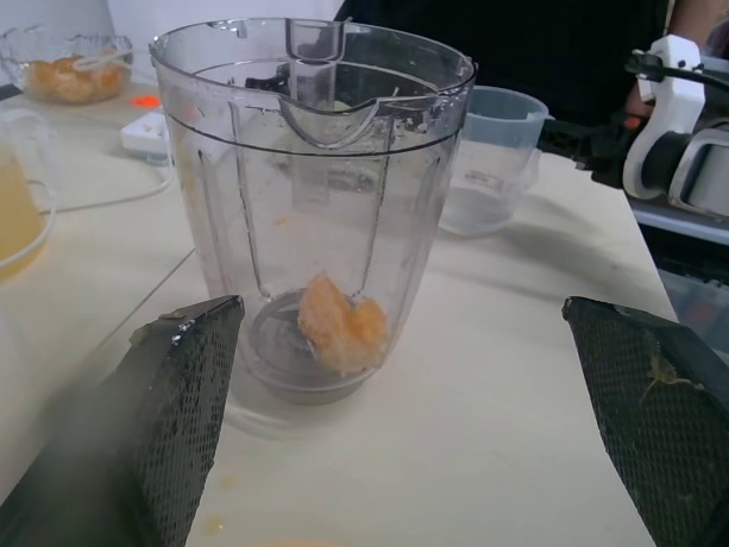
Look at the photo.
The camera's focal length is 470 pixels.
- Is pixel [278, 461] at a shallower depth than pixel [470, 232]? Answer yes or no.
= yes
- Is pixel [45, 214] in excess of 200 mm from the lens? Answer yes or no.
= yes
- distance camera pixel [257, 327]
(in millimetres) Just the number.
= 215
